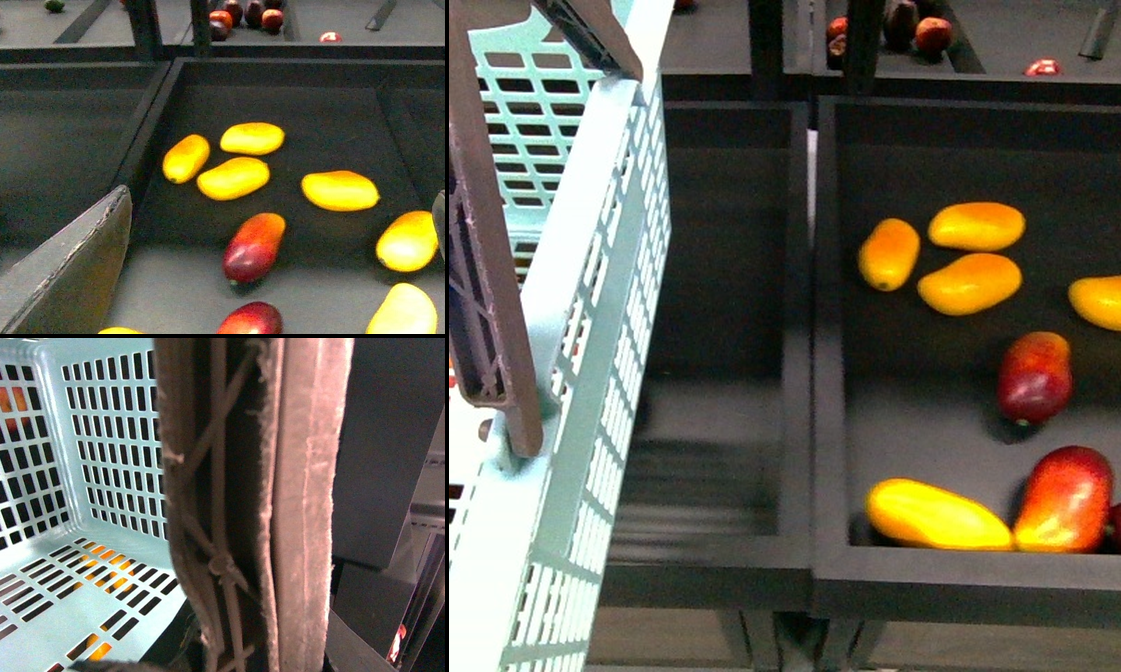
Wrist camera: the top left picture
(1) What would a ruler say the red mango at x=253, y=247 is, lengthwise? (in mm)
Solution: About 117 mm.
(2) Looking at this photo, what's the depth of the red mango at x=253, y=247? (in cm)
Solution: About 51 cm.
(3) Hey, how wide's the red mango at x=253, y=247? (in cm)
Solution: About 6 cm.
